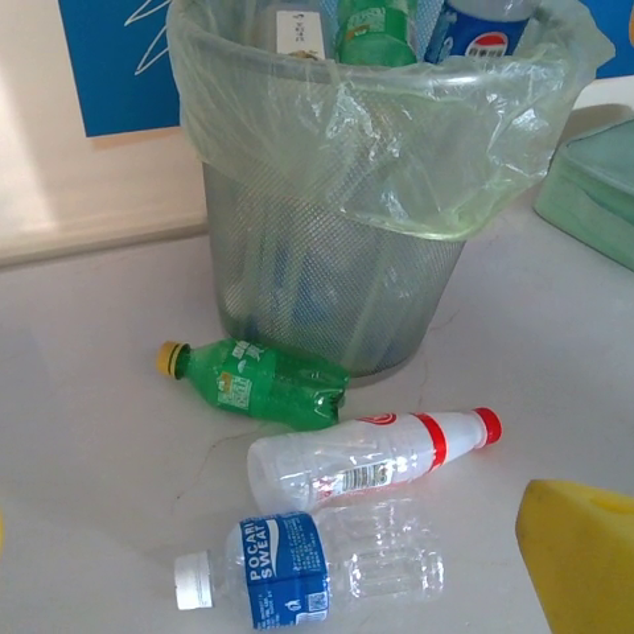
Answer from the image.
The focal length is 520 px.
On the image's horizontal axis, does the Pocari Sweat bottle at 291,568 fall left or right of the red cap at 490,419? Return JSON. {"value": "left"}
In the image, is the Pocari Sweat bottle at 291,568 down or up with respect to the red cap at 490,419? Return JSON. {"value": "down"}
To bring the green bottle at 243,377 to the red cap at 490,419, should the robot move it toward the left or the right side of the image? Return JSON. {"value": "right"}
